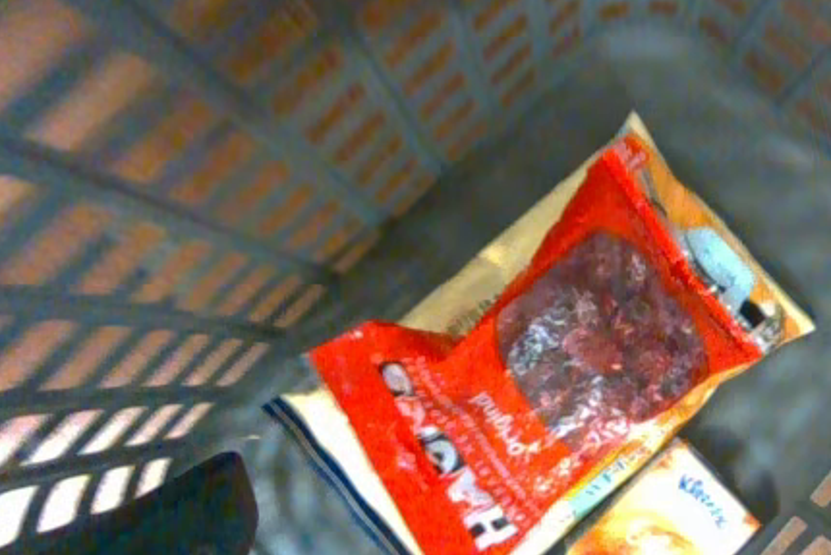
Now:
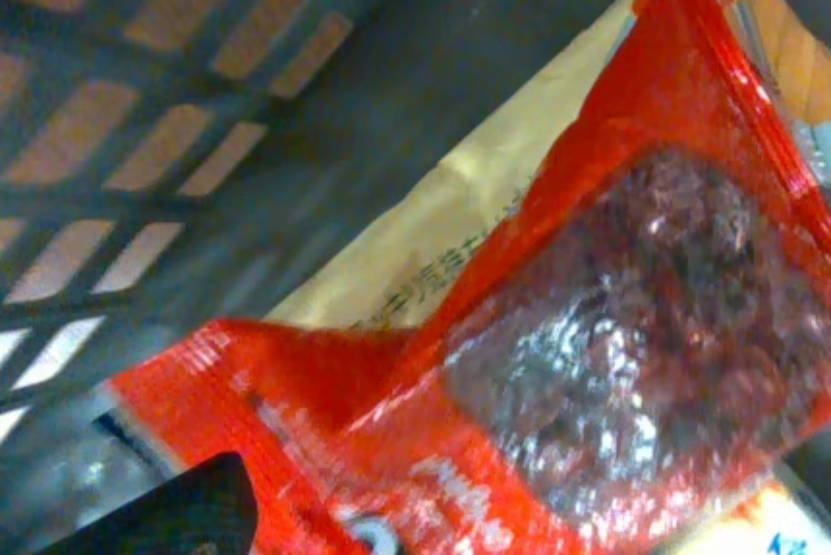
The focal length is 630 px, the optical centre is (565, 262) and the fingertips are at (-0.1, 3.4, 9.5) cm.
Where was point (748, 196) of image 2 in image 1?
[645, 258]
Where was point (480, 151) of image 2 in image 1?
[501, 248]
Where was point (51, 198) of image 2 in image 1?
[292, 256]
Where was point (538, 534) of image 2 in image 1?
[541, 447]
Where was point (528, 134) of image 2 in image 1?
[529, 238]
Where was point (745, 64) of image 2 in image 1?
[640, 195]
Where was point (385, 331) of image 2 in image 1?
[451, 336]
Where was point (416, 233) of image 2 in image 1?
[465, 292]
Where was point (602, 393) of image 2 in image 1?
[574, 358]
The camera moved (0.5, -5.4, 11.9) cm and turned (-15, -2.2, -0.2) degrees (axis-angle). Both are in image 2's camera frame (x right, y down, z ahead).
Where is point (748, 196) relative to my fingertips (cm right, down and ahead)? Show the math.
In image 1: (645, 258)
Lens distortion: small
Corrected for the turn = (645, 258) rotated by (15, 2.2, 0.2) degrees = (674, 89)
Parallax in y = 89 − 196 = -107 px
Pixels from centre = 89 − 262 = -173 px
Depth = (focal length × move down − pixels from centre × move ahead) ÷ parallax = (630 × (-5.4) − (-173) × 11.9) ÷ (-107) = (-3402 − (-2058.7)) ÷ (-107) = -1343.3 ÷ (-107) = 12.6 cm
Right of the camera = (x − centre x) × depth ÷ focal length = (748 − 565) × 12.6 ÷ 630 = 3.7 cm
Down from the camera = (y − centre y) × depth ÷ focal length = (196 − 262) × 12.6 ÷ 630 = -1.3 cm
From the fingertips = (right, down, depth) − fingertips = (3.7, -1.3, 12.6) − (-0.1, 3.4, 9.5) = (3.8, -4.7, 3.1) cm
If I closed now, would that point be between the fingertips? no
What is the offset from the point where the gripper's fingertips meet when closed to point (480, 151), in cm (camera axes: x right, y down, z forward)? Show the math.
In image 1: (501, 248)
Lens distortion: small
Corrected for the turn = (501, 248) rotated by (15, 2.2, 0.2) degrees = (524, 78)
Parallax in y = 78 − 151 = -73 px
Pixels from centre = 78 − 262 = -184 px
Depth = (focal length × move down − pixels from centre × move ahead) ÷ parallax = (630 × (-5.4) − (-184) × 11.9) ÷ (-73) = (-3402 − (-2189.6)) ÷ (-73) = -1212.4 ÷ (-73) = 16.6 cm
Right of the camera = (x − centre x) × depth ÷ focal length = (480 − 565) × 16.6 ÷ 630 = -2.2 cm
Down from the camera = (y − centre y) × depth ÷ focal length = (151 − 262) × 16.6 ÷ 630 = -2.9 cm
From the fingertips = (right, down, depth) − fingertips = (-2.2, -2.9, 16.6) − (-0.1, 3.4, 9.5) = (-2.1, -6.3, 7.1) cm
If I closed now, would that point be between the fingertips? no
